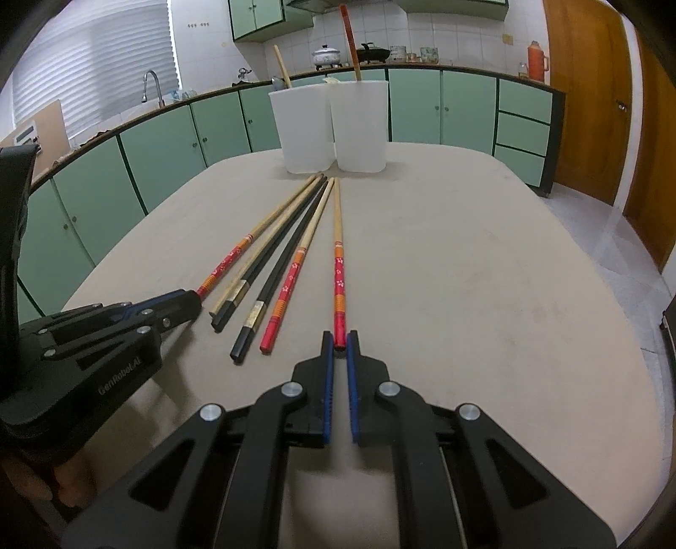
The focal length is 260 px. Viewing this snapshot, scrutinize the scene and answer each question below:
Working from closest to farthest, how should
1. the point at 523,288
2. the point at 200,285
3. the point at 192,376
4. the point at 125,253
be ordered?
the point at 192,376 → the point at 523,288 → the point at 200,285 → the point at 125,253

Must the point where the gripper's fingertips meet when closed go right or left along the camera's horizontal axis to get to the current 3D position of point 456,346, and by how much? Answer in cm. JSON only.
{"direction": "right", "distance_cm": 6.1}

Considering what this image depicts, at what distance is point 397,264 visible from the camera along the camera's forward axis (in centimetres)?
17.6

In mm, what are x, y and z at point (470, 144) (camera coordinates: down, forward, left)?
(-864, 1382, -860)

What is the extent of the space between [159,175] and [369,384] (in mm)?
1593

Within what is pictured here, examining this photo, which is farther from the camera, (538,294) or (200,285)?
(200,285)

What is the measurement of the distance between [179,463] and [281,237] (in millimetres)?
188

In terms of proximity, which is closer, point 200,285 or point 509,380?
point 509,380

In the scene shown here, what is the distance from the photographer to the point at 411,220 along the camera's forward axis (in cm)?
21.8

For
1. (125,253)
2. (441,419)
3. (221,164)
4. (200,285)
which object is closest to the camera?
(441,419)

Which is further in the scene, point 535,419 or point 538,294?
point 538,294

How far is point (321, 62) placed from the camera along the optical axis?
5.121 ft

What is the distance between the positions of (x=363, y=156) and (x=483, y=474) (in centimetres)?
33.1

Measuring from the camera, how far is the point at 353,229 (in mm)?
215

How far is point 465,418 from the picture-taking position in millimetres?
61

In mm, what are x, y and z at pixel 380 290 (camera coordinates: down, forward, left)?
(9, 160, -25)

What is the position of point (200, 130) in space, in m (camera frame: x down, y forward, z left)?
(-0.900, 1.246, 0.857)

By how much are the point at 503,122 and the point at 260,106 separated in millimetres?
1736

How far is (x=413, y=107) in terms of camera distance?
4.580 ft

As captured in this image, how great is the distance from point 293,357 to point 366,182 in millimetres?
228

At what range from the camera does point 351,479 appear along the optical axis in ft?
0.266

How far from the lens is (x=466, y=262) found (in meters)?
0.170

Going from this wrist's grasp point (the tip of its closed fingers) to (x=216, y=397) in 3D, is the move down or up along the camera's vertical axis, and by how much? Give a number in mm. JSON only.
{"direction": "down", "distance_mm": 26}

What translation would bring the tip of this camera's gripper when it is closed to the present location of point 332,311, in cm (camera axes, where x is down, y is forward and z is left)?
(-1.6, 2.2, 0.5)

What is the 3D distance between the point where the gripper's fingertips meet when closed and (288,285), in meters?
0.058

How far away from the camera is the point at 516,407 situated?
0.091 m

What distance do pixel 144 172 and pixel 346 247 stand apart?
1.480 meters
